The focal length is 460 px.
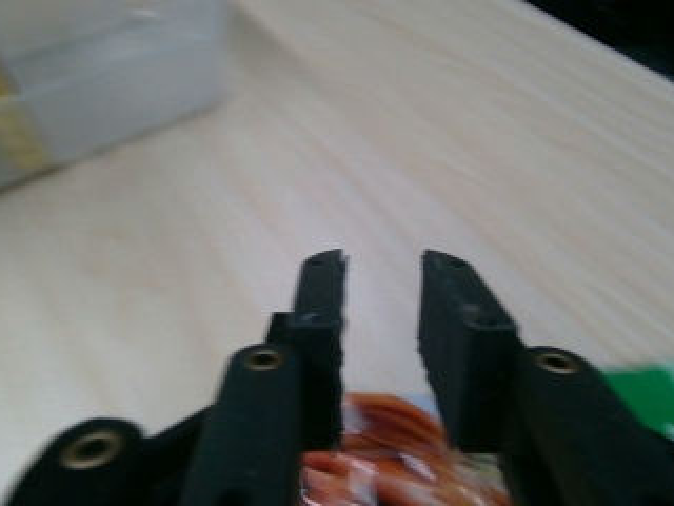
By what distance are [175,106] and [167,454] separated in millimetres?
239

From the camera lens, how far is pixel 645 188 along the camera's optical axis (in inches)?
9.71

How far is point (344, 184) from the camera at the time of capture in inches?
9.82

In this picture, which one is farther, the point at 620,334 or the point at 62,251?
the point at 62,251

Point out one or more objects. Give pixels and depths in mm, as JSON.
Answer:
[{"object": "packet", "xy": [397, 464], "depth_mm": 160}]

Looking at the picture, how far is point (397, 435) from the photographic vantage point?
16.8 cm

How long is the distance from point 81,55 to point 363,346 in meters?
0.281

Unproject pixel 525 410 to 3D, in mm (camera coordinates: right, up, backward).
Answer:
(27, -23, -65)

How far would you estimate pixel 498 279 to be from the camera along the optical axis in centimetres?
21.5

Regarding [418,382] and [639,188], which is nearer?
[418,382]

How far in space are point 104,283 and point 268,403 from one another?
0.599ft

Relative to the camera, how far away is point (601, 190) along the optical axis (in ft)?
0.808

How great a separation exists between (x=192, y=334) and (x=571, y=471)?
0.568 ft

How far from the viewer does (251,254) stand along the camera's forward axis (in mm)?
223

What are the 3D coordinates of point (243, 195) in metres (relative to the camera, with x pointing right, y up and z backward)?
(-0.050, 0.031, -0.245)

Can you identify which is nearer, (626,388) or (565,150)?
(626,388)

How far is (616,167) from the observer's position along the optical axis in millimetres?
255

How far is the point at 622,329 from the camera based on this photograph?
20.0 centimetres
